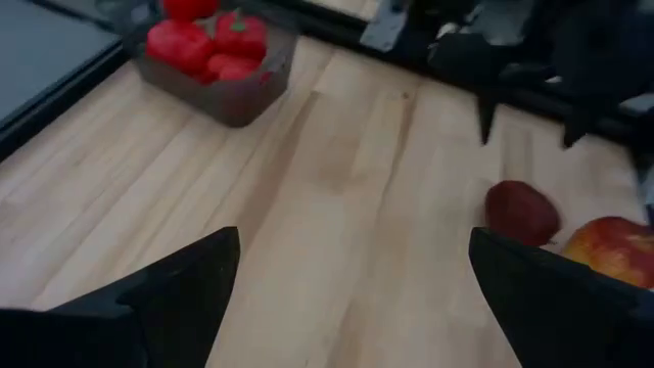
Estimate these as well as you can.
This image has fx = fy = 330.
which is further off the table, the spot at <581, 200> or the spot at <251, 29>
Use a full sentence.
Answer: Of the spot at <581, 200> and the spot at <251, 29>, the spot at <251, 29> is higher.
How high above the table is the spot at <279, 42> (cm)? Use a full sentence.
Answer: The spot at <279, 42> is 6.5 cm above the table.
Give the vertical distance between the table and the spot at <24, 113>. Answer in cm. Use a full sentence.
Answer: Measured up from the table, the spot at <24, 113> is at 1.7 cm.
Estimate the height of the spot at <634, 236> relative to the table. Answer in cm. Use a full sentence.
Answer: Relative to the table, the height of the spot at <634, 236> is 8.0 cm.
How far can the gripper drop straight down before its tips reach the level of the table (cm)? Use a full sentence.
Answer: The fingertips are 21.6 cm off the table.
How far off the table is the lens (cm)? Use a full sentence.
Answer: The lens's height over the table is 31.6 cm.
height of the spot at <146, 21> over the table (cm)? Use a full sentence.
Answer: The spot at <146, 21> is 6.0 cm above the table.
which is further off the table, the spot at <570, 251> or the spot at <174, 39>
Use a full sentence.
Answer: The one that's higher is the spot at <174, 39>.
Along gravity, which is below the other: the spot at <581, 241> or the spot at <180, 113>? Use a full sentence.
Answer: The one that's lower is the spot at <180, 113>.
